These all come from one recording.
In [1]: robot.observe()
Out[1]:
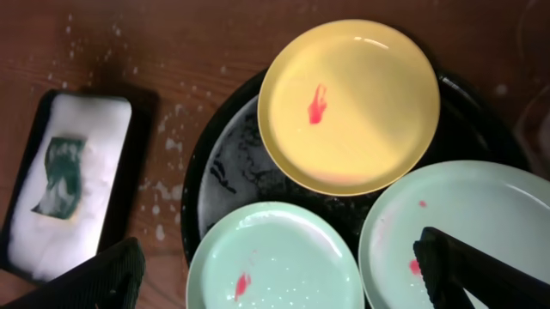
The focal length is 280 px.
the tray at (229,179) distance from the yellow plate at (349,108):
16.7 cm.
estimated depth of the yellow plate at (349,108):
30.5 cm.
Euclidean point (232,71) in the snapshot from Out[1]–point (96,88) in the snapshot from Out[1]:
24.3 cm.
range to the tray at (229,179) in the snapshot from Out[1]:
34.9 cm.
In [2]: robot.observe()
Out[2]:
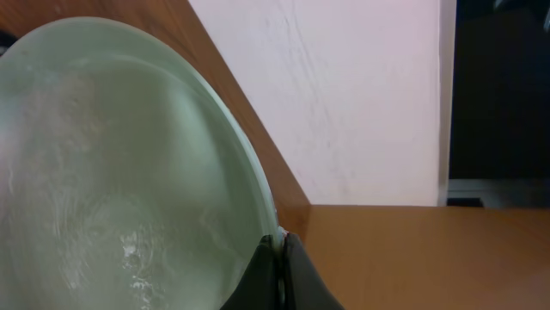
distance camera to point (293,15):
43.6 cm.
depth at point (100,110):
10.6 cm.
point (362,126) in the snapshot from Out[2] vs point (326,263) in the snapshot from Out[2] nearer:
Point (362,126) in the snapshot from Out[2].
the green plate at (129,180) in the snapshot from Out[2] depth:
10.8 cm.
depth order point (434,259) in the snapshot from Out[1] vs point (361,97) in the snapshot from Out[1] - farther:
Point (361,97) in the snapshot from Out[1].
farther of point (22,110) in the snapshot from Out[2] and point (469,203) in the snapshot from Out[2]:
Point (469,203) in the snapshot from Out[2].
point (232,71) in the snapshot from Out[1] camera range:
37.8 cm.
